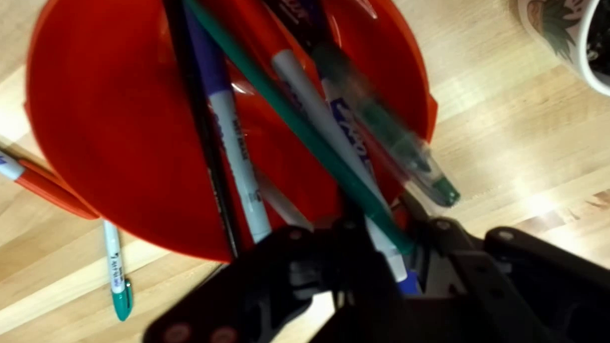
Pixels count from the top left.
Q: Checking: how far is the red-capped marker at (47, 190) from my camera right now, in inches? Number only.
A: 9
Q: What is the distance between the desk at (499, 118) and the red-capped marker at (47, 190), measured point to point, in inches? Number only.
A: 11
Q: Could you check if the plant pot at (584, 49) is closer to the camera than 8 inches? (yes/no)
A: yes
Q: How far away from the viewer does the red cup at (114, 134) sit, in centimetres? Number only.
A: 17
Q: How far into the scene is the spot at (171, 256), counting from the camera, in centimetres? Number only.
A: 30
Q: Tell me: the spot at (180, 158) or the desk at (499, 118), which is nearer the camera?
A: spot at (180, 158)
